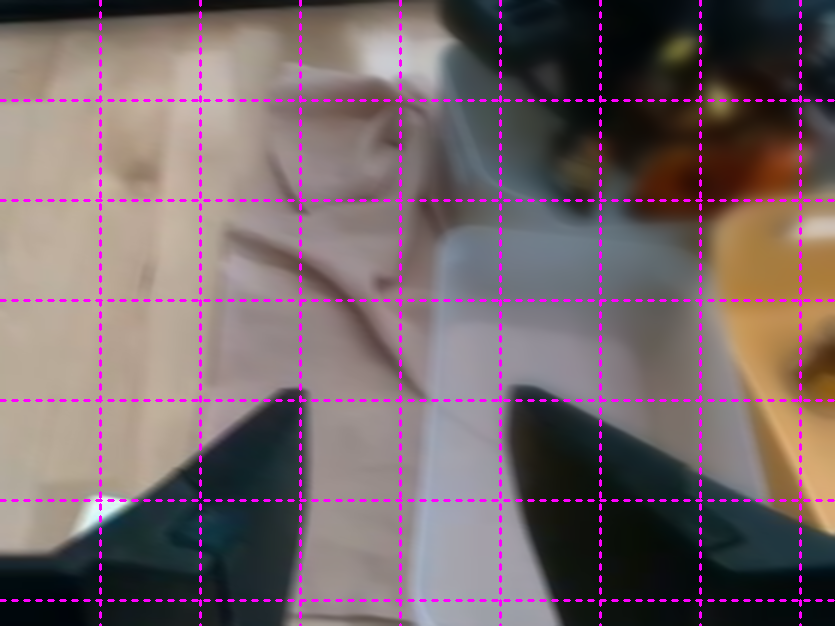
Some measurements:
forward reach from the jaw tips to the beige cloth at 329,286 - 258 millimetres
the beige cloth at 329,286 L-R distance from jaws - left 22 millimetres
